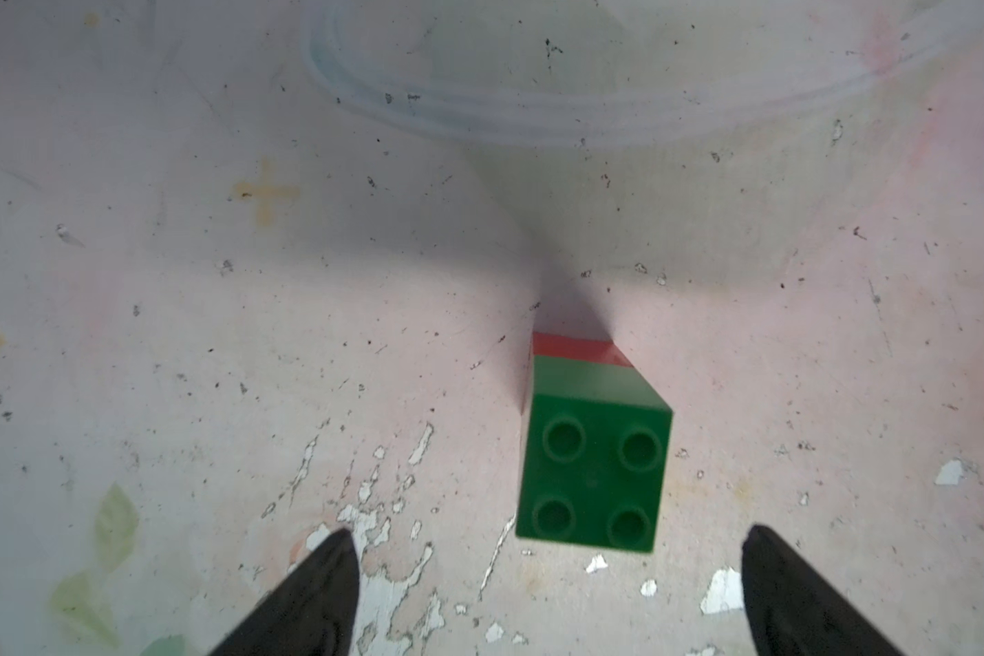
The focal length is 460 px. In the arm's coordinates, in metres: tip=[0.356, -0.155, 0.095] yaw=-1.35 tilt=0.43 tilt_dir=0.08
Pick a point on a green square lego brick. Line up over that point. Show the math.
Green square lego brick: at (598, 419)
Spot straight below the gripper: (548, 524)
Gap right in the image ≈ 0.011 m
Gap up in the image ≈ 0.020 m
Image right, in the arm's axes = (cos(yaw), sin(yaw)) = (cos(-1.35), sin(-1.35)) = (0.219, -0.976)
Image up, in the arm's axes = (-sin(yaw), cos(yaw)) = (0.976, 0.219)
Move = gap right × image right + gap up × image up = 0.011 × (0.219, -0.976) + 0.020 × (0.976, 0.219) = (0.022, -0.006) m
Goal = tip + move = (0.356, -0.155) + (0.022, -0.006) = (0.378, -0.161) m
Distance to move = √(0.022² + (-0.006)²) = 0.023 m
Lined up before moving (within 0.02 m)? 0.023 ≥ 0.02, so no
